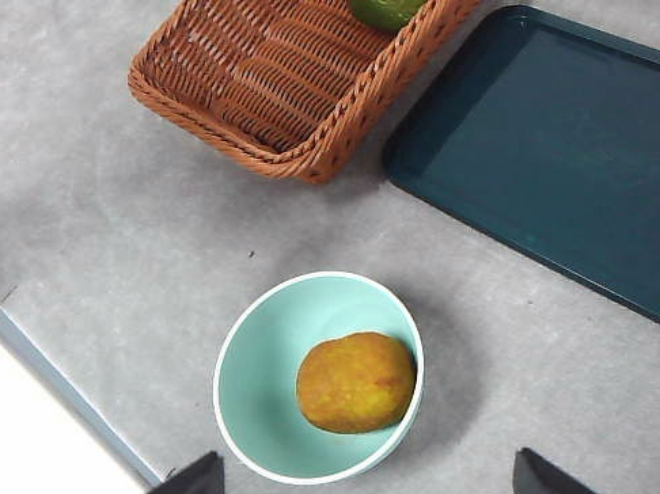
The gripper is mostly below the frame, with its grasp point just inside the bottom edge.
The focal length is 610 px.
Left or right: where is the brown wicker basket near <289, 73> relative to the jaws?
Looks like left.
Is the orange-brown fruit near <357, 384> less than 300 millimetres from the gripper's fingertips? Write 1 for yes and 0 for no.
1
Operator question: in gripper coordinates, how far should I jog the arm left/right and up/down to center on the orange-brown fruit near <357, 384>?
To line the gripper up with the orange-brown fruit near <357, 384> in its own frame, it should move 5 millimetres to the left and 76 millimetres down.
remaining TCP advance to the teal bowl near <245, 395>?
214 millimetres in the pointing direction.
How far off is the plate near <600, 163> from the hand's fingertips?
The fingertips are 325 millimetres from the plate near <600, 163>.
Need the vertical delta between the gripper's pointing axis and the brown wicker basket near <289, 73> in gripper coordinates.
Jog 81 millimetres up.
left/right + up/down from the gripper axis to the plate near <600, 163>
Aligning the claw with the plate near <600, 163> in the end effector's frame takes 146 millimetres to the right and 27 millimetres up.
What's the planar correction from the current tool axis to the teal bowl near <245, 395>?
The alignment correction needed for the teal bowl near <245, 395> in the end effector's frame is 71 millimetres to the left and 96 millimetres down.
